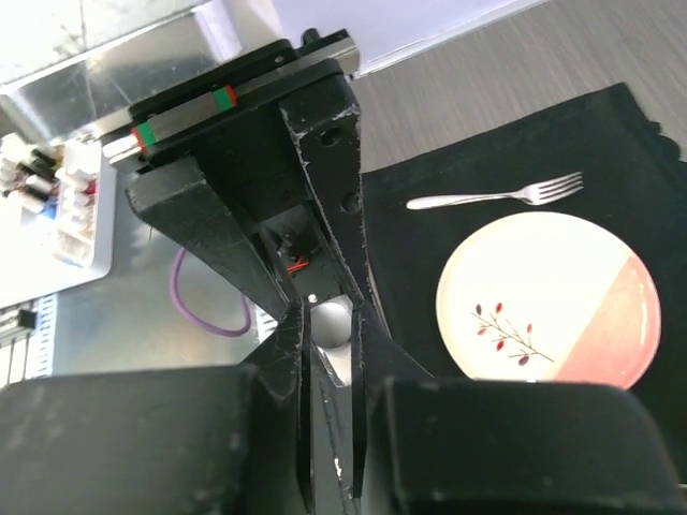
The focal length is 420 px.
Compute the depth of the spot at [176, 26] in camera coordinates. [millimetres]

97 mm

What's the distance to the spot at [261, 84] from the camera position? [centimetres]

11.6 cm

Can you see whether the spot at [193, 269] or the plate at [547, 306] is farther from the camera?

the spot at [193, 269]

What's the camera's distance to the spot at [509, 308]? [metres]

0.440 m

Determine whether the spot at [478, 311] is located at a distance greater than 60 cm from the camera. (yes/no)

no

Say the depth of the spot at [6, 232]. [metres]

0.686 m

